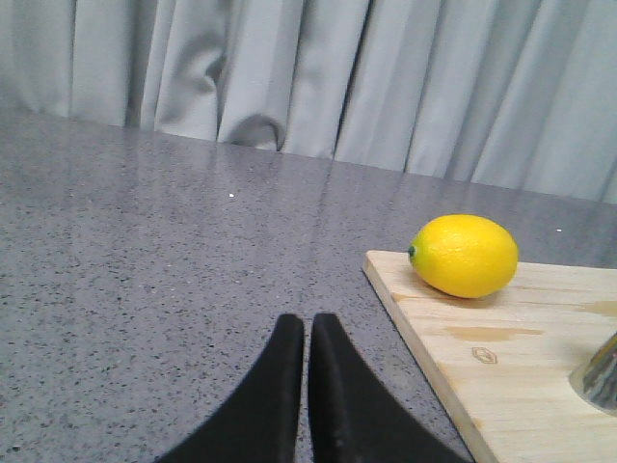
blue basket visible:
NO
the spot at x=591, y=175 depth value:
81.6 centimeters
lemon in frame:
YES
